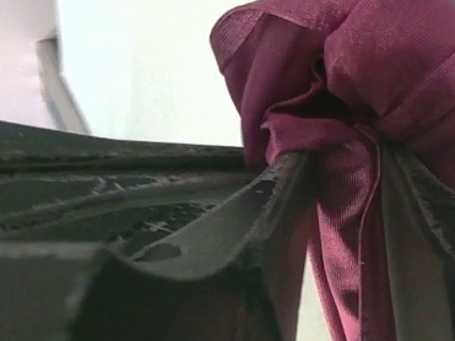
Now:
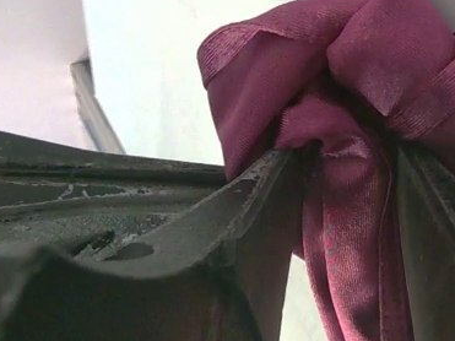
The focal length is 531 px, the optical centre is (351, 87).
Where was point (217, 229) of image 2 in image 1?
on the gripper
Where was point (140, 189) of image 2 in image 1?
moved
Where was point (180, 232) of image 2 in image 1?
on the gripper
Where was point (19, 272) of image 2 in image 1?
on the gripper
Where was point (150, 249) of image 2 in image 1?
on the gripper
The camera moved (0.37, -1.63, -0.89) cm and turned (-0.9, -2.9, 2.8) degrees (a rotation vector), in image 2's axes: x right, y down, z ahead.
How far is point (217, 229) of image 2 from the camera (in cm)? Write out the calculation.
In image 1: it moves with the camera, so can't triangulate
Depth ≈ 8.4 cm
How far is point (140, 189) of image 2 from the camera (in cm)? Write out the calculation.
In image 1: it moved, so can't triangulate
Depth ≈ 13.6 cm
